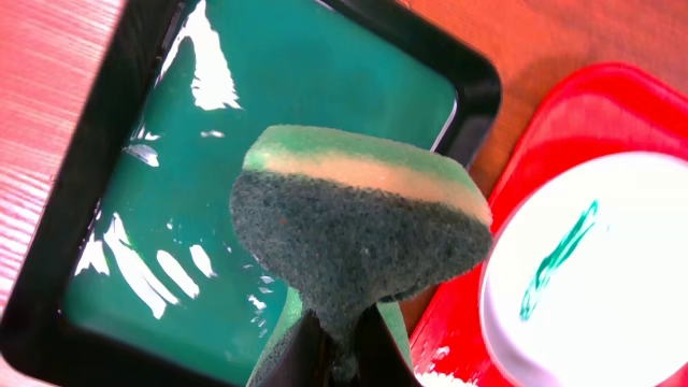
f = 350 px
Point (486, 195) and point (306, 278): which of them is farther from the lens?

Point (486, 195)

